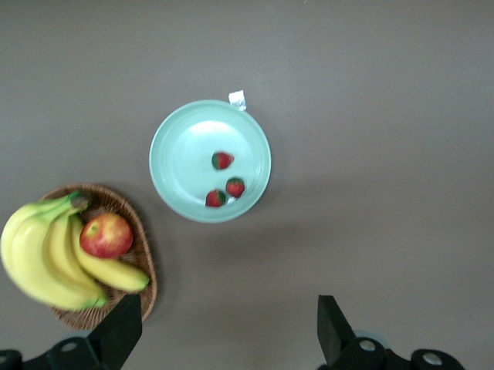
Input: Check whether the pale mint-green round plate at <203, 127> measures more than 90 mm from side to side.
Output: yes
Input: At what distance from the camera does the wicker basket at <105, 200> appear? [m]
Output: Maybe 0.507 m.
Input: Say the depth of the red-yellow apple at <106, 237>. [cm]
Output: Its depth is about 45.9 cm.
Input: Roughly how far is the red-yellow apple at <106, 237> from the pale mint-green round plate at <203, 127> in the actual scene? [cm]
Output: My estimate is 23.0 cm.
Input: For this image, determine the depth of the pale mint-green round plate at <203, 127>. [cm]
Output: That's 49.7 cm.
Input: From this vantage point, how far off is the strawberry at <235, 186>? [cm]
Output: The strawberry at <235, 186> sits about 49.2 cm away.
